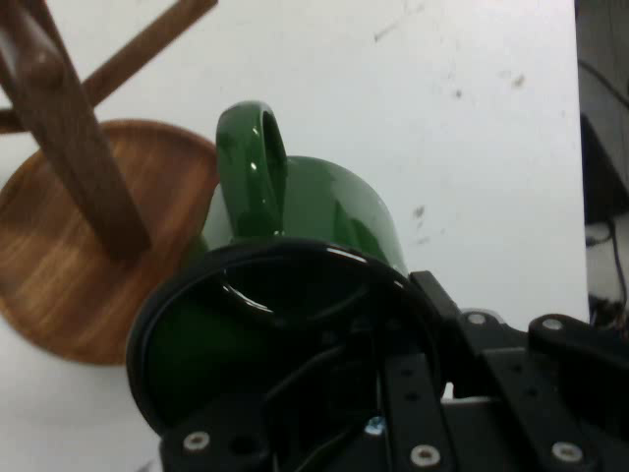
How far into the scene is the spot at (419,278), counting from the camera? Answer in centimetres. 18.6
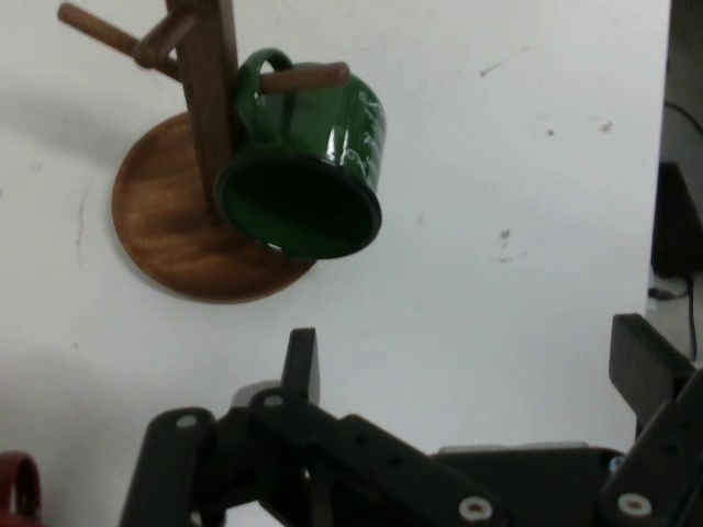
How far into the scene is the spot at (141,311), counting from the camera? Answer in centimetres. 42.2
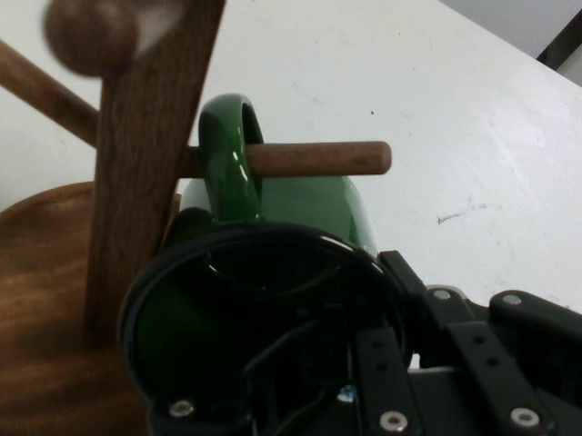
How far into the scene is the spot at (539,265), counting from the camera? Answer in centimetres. 40.7
